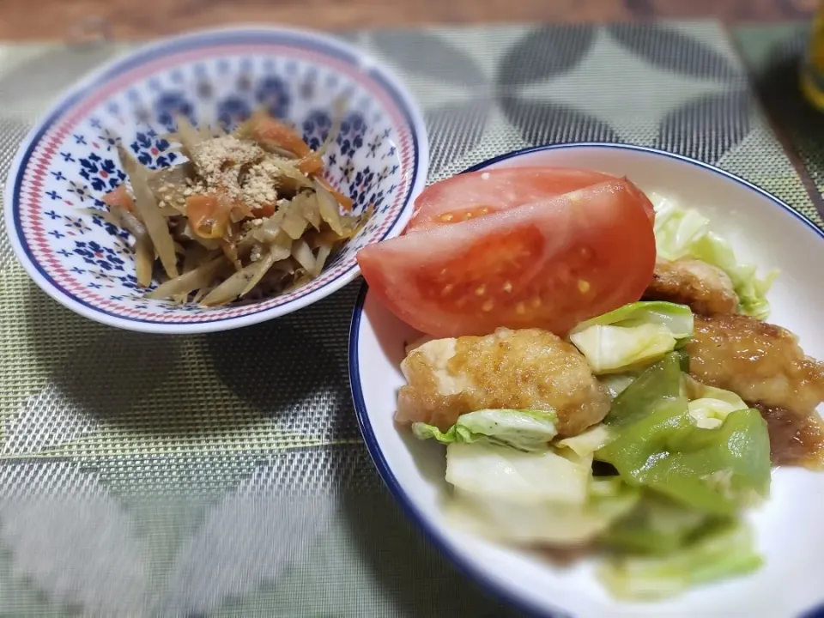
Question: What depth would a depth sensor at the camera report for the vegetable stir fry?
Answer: 10.7 in.

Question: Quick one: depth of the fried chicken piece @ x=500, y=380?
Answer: 8.9 in.

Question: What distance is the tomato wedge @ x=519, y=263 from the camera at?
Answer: 9.5 in.

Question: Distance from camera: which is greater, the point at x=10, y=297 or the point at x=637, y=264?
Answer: The point at x=10, y=297.

